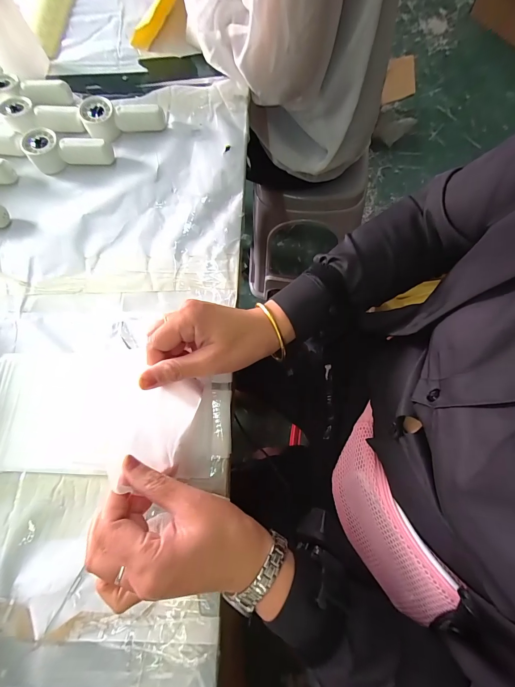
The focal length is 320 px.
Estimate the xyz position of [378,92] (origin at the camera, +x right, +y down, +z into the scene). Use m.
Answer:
(0.227, -0.470, 0.599)

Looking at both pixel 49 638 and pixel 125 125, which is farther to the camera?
pixel 125 125

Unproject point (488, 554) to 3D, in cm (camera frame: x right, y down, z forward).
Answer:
(12.8, 11.6, 17.7)

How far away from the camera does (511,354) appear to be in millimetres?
185

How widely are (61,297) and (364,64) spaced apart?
1.845ft

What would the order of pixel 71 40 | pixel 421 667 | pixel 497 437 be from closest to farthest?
1. pixel 497 437
2. pixel 421 667
3. pixel 71 40

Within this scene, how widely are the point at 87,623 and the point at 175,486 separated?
0.155m

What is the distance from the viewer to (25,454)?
12.65 inches

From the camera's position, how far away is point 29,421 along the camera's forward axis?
334 mm

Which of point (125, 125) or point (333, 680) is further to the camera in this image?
point (125, 125)

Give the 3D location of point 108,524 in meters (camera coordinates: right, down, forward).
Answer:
(-0.104, 0.126, 0.223)

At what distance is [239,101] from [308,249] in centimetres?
79.3

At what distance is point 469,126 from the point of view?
133.6 cm

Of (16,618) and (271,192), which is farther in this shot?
(271,192)

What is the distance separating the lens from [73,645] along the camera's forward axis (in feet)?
0.884

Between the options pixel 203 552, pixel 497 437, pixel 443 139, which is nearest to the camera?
pixel 497 437

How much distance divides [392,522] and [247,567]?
0.150 m

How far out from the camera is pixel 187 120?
1.560 feet

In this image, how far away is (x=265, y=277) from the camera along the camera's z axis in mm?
1070

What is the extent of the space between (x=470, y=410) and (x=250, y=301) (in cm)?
101.6

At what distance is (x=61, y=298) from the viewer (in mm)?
381

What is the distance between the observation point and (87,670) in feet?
0.866

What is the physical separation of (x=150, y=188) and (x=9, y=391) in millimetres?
298
